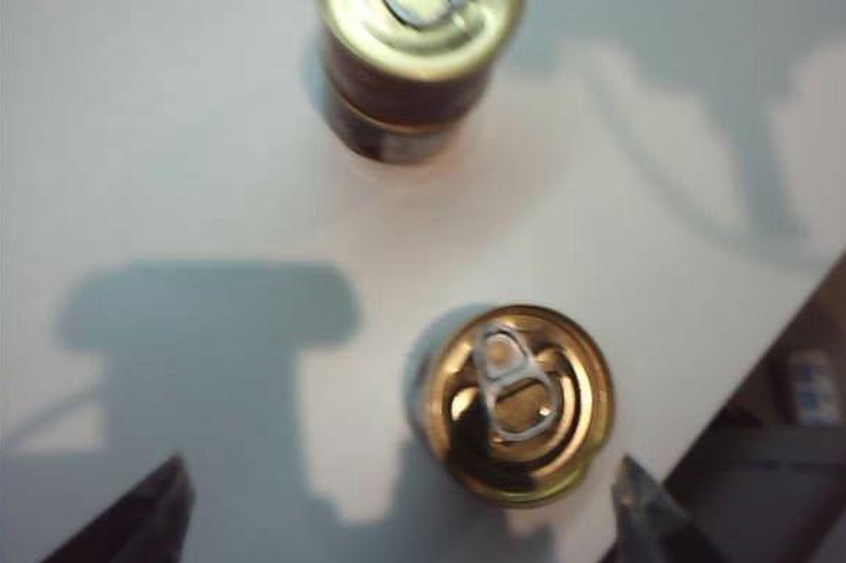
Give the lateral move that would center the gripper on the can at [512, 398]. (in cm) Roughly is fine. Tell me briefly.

2 centimeters to the right, approximately.

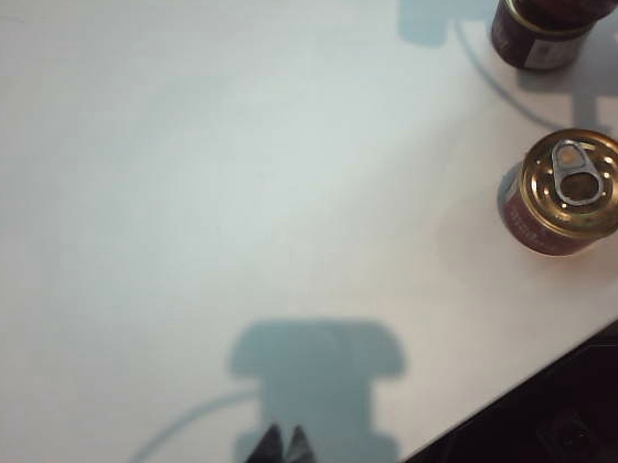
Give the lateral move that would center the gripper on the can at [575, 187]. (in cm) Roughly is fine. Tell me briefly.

12 centimeters to the right, approximately.

